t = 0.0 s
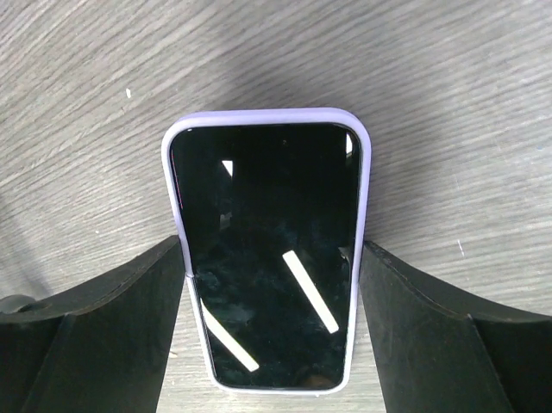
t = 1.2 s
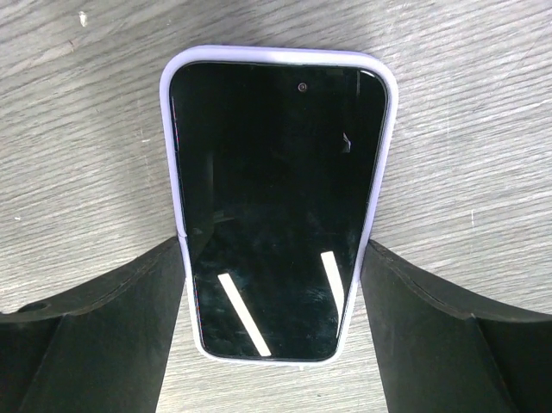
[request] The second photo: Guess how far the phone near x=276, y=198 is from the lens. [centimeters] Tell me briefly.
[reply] The phone near x=276, y=198 sits about 12.6 cm away.
